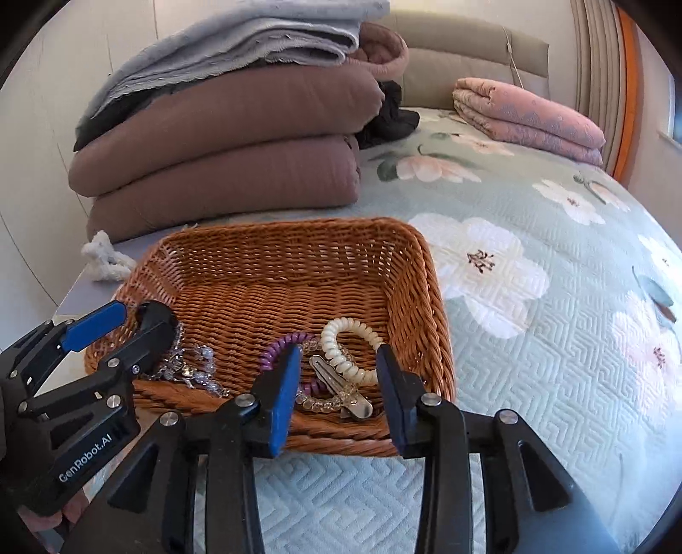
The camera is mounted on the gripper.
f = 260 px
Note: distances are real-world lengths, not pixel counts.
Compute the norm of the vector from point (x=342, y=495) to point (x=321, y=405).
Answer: 2.6 in.
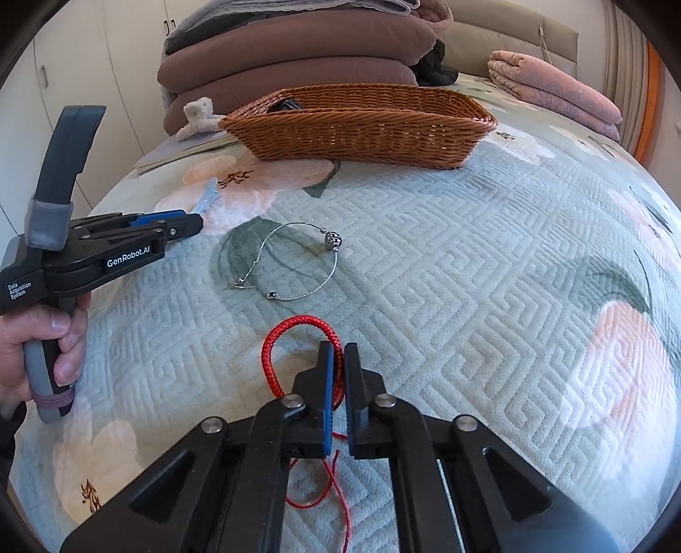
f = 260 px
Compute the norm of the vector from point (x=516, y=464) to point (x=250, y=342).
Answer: 5.1 in.
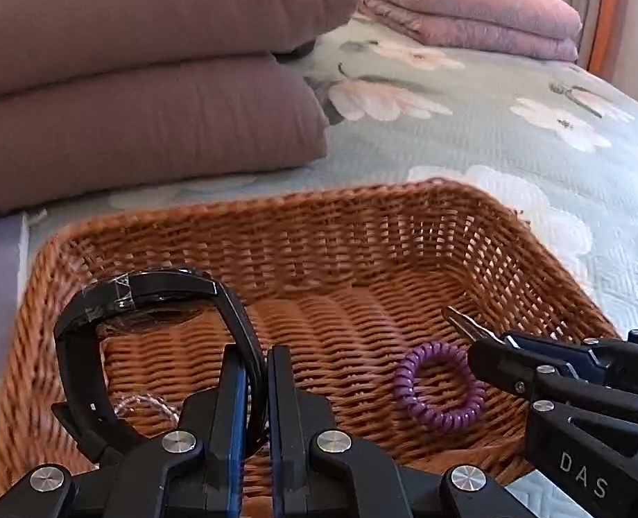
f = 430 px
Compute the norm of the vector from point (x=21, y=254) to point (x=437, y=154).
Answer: 16.5 in.
